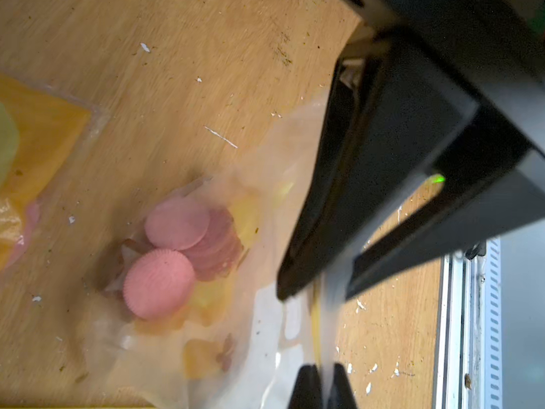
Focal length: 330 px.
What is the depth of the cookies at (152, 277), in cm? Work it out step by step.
Real size ≈ 4.1 cm
Edge pixels: (136, 260), (180, 307)
Apparent size = √((180 − 136)² + (307 − 260)²) = 64 px
Distance from the camera = focal length × real size / apparent size = 330 × 4.1 / 64 = 21.1 cm
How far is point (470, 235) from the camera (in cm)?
9.0
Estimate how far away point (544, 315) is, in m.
0.566
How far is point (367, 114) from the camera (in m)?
0.076
